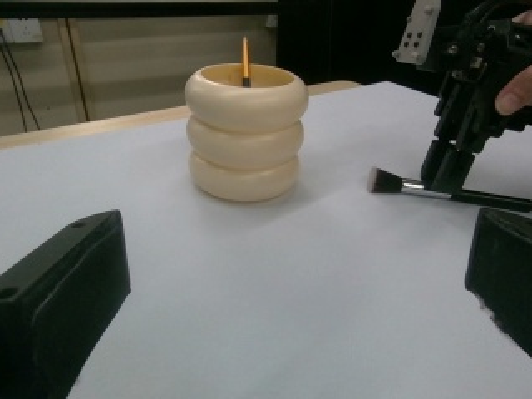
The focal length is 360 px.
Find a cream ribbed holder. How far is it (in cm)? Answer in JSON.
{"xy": [245, 125], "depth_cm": 27.0}
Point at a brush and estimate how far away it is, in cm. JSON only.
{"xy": [384, 182], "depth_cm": 33.8}
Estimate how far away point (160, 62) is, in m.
1.53
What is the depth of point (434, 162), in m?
0.33
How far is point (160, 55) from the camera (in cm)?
151.1
